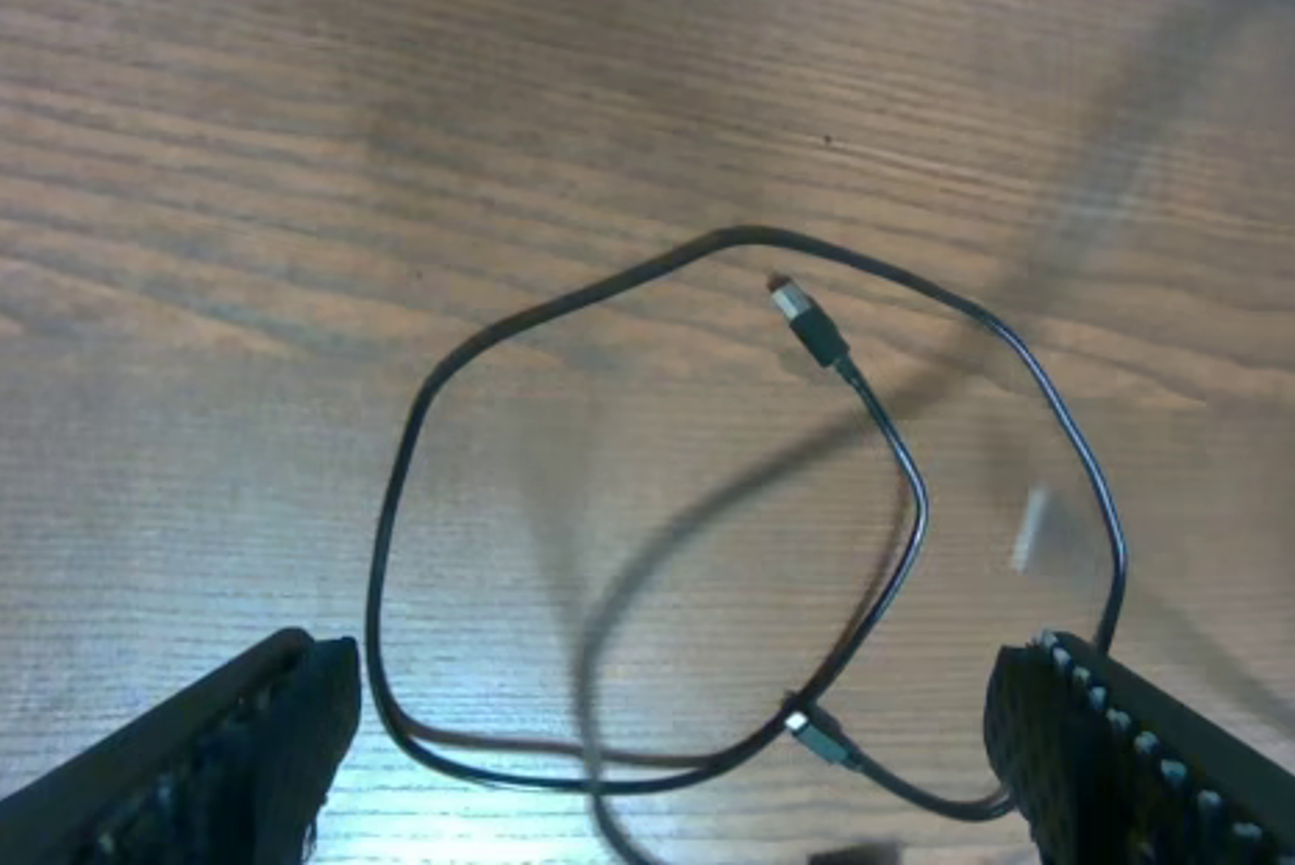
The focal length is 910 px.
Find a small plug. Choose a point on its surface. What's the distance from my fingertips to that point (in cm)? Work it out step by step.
Where the fingertips would meet: pixel (669, 685), depth ~ 9.5 cm
Small plug: pixel (812, 324), depth ~ 33.8 cm
Forward = object depth - fingertip depth = 33.8 - 9.5 = 24.3 cm
Right of the fingertips ~ 5.1 cm
Down from the fingertips ~ -4.9 cm
Total distance = sqrt(forward**2 + right**2 + down**2) = sqrt(24.3**2 + 5.1**2 + (-4.9)**2) = 25.3 cm
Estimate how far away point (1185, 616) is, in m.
0.388
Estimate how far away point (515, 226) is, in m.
0.307
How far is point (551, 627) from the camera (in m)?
0.306
